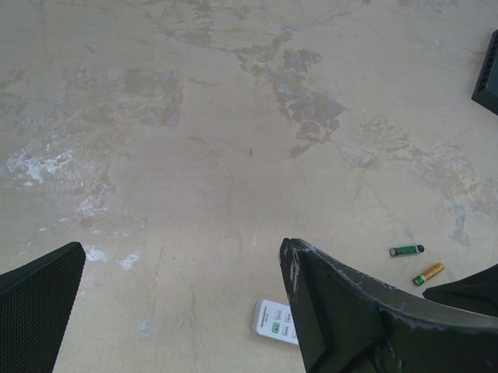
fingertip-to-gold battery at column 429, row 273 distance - 39.1 centimetres
